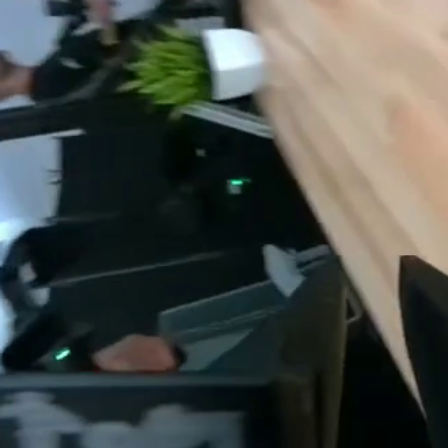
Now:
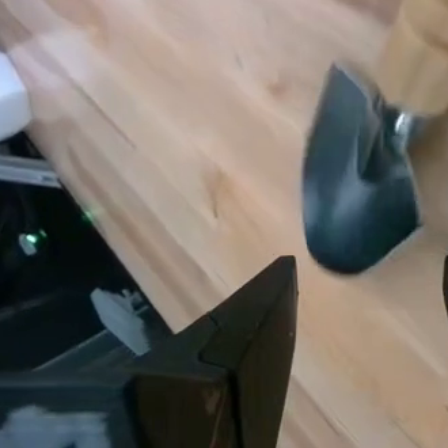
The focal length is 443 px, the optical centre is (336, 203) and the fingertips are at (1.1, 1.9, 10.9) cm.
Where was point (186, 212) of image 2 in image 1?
[369, 138]
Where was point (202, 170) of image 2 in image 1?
[387, 100]
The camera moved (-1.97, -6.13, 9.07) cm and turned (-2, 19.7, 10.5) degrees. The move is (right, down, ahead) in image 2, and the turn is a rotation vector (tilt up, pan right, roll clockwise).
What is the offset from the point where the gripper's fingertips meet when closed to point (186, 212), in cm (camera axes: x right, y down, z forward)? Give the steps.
Match in image 1: (369, 138)
Lens distortion: small
Corrected for the turn = (369, 138) rotated by (2, -19.7, -10.5) degrees = (199, 128)
Parallax in y = 128 − 212 = -84 px
Pixels from centre = 128 − 203 = -75 px
Depth = (focal length × move down − pixels from centre × move ahead) / parallax = (443 × (-6.13) − (-75) × 9.07) / (-84) = (-2715.59 − (-680.25)) / (-84) = -2035.34 / (-84) = 24.2 cm
Right of the camera = (x − centre x) × depth / focal length = (186 − 336) × 24.2 / 443 = -8.2 cm
Down from the camera = (y − centre y) × depth / focal length = (212 − 203) × 24.2 / 443 = 0.5 cm
Offset = (right, down, depth) − fingertips = (-8.2, 0.5, 24.2) − (1.1, 1.9, 10.9) = (-9.3, -1.4, 13.3) cm
Between the fingers? no
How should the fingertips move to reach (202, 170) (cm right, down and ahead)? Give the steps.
Match in image 1: (387, 100)
Lens distortion: small
Corrected for the turn = (387, 100) rotated by (2, -19.7, -10.5) degrees = (211, 87)
Parallax in y = 87 − 170 = -83 px
Pixels from centre = 87 − 203 = -116 px
Depth = (focal length × move down − pixels from centre × move ahead) / parallax = (443 × (-6.13) − (-116) × 9.07) / (-83) = (-2715.59 − (-1052.12)) / (-83) = -1663.47 / (-83) = 20.0 cm
Right of the camera = (x − centre x) × depth / focal length = (202 − 336) × 20.0 / 443 = -6.0 cm
Down from the camera = (y − centre y) × depth / focal length = (170 − 203) × 20.0 / 443 = -1.5 cm
Offset = (right, down, depth) − fingertips = (-6.0, -1.5, 20.0) − (1.1, 1.9, 10.9) = (-7.1, -3.4, 9.1) cm
Between the fingers? no
